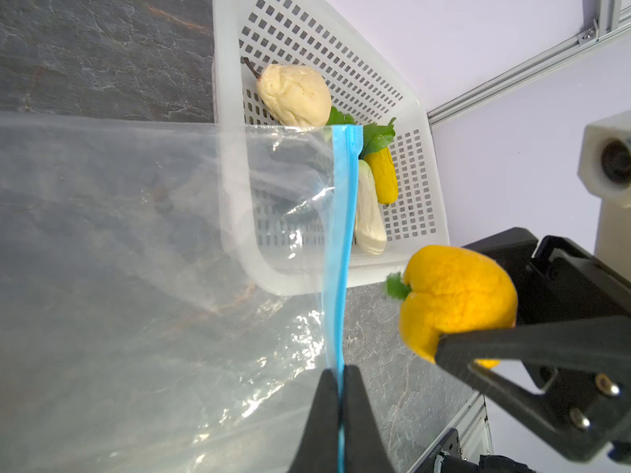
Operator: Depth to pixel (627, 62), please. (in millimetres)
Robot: 511 mm.
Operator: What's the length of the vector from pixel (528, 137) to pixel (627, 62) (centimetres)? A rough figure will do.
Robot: My estimate is 21 cm.
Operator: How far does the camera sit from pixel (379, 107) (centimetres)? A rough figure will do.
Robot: 43 cm, roughly.
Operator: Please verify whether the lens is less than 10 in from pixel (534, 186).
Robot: No.
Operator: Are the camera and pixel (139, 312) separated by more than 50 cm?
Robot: No.
